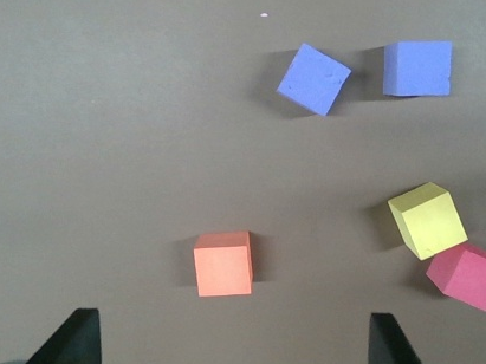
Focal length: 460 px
The arm must reach the orange block seen at [221, 253], starting from the yellow block seen at [429, 223]; which direction across the image is that, right or left? left
If this photo were rotated 90 degrees clockwise, would the yellow block seen at [429, 223] be above or below the orange block seen at [221, 253]? below
